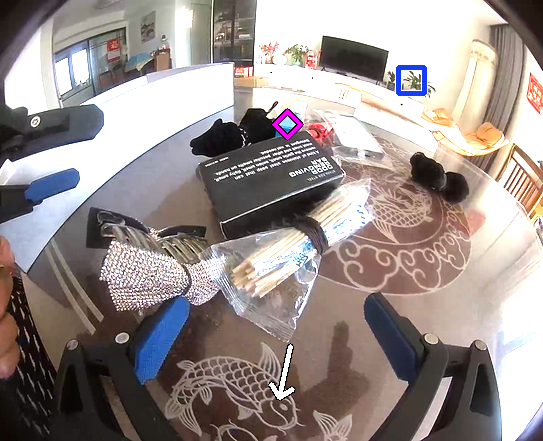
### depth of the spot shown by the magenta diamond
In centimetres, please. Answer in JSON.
{"estimate_cm": 21.6}

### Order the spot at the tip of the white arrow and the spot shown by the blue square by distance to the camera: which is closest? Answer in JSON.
{"estimate": "spot at the tip of the white arrow"}

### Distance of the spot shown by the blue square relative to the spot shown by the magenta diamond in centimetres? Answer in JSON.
{"estimate_cm": 288.5}

